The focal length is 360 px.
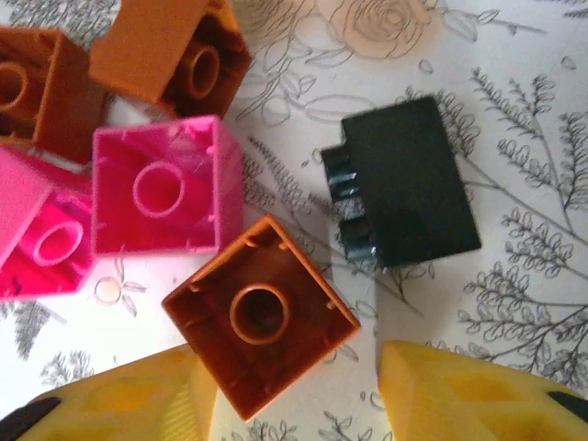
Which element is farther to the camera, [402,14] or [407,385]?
[402,14]

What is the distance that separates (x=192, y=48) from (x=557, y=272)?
10.9cm

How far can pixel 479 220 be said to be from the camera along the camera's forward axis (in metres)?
0.095

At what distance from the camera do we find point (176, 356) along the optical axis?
0.265 feet

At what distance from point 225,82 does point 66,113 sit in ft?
0.144

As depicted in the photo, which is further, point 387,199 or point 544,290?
point 544,290

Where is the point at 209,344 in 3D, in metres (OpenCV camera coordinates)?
(-0.021, 0.030, 0.086)

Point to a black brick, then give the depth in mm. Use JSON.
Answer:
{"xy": [404, 184], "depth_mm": 68}

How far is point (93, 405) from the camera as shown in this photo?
0.062m

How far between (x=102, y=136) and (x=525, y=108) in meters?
0.110

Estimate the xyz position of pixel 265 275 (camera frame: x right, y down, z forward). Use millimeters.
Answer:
(-8, 15, 96)

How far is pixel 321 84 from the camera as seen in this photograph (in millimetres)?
106

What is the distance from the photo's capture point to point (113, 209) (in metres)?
0.086

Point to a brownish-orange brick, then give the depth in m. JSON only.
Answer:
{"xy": [262, 322], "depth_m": 0.094}

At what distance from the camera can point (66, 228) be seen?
9.6 cm

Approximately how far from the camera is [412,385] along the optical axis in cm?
7.0

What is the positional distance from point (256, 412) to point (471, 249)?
0.056 metres

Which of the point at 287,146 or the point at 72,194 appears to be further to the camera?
the point at 287,146

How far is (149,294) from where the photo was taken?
0.342 feet
